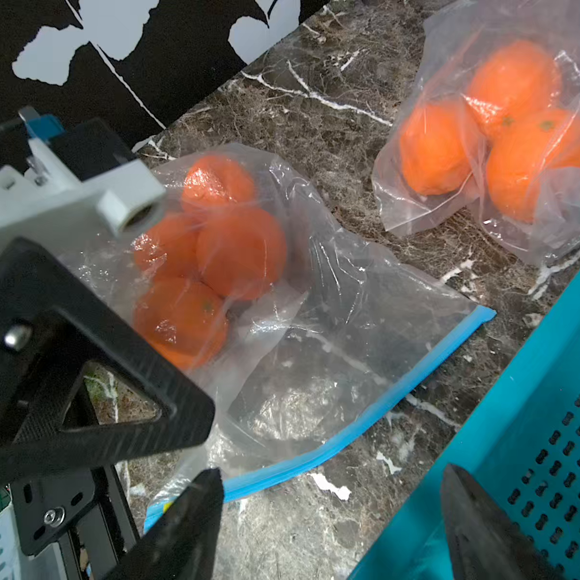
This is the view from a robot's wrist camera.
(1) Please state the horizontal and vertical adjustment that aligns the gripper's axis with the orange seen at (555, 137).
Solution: 159 mm right, 80 mm up
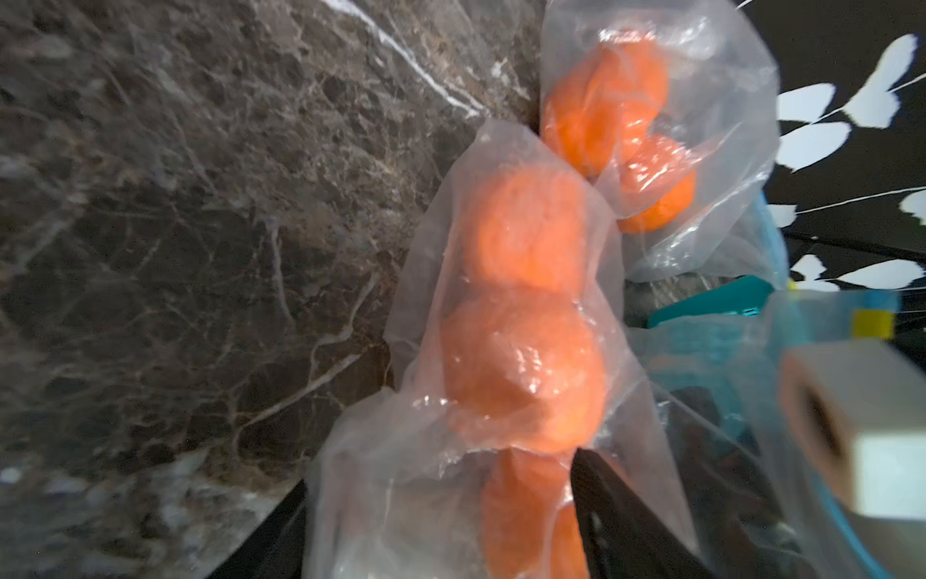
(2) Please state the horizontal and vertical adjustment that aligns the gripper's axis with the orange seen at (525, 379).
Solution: 25 mm right, 8 mm up
